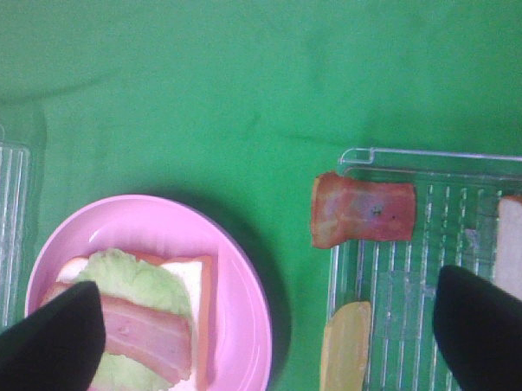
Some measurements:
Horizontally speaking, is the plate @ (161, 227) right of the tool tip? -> No
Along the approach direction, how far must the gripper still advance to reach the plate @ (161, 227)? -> Still 22.4 cm.
